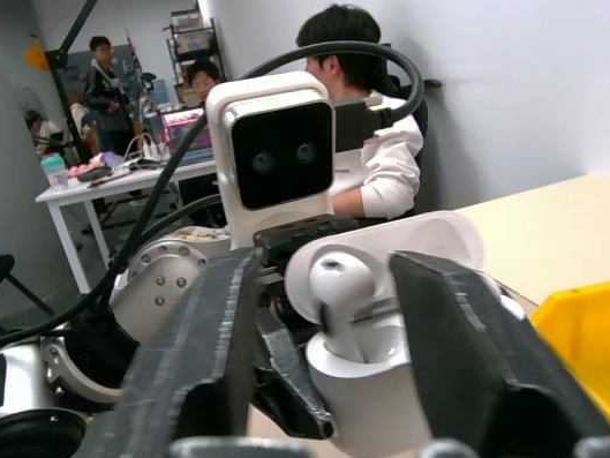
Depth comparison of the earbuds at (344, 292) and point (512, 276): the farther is point (512, 276).
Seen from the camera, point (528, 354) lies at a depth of 6.3 centimetres.
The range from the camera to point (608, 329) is 37.1 centimetres.
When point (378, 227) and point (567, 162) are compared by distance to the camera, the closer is point (378, 227).
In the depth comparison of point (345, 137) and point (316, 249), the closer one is point (316, 249).
